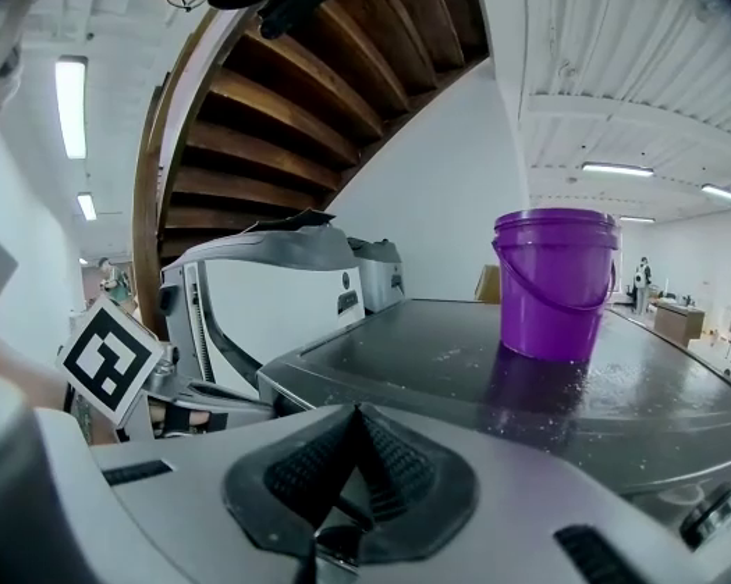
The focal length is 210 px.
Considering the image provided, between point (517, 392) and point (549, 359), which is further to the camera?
point (549, 359)

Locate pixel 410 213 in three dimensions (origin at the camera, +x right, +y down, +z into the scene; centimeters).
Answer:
(33.2, -59.0, 150.9)

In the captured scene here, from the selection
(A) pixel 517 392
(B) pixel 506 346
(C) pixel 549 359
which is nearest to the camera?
(A) pixel 517 392

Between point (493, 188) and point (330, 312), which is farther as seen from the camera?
point (493, 188)

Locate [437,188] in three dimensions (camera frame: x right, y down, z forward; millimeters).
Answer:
(516, -746, 1387)

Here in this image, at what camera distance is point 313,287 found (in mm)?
507

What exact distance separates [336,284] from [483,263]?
122.5cm

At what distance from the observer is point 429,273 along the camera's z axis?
155.5 cm

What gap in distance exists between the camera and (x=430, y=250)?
151.1 cm

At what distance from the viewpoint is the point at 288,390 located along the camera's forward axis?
0.576 feet

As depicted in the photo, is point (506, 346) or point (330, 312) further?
point (330, 312)

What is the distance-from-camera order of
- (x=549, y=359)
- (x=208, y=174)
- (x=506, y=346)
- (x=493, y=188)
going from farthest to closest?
1. (x=493, y=188)
2. (x=208, y=174)
3. (x=506, y=346)
4. (x=549, y=359)

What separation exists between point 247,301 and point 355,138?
153.6cm

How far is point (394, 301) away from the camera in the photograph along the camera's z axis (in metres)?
1.274

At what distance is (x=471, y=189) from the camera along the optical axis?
4.266 feet

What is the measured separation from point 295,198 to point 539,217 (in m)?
1.776

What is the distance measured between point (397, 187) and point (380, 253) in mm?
679

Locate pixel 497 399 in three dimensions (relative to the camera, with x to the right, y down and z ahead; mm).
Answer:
(115, 93, 152)

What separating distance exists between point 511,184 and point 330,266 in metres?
1.416

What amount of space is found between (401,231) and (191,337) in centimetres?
144.9

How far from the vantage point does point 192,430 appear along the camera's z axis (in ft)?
0.399

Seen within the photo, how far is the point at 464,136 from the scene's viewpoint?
1.228 m

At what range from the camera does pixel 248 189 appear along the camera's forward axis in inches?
49.31
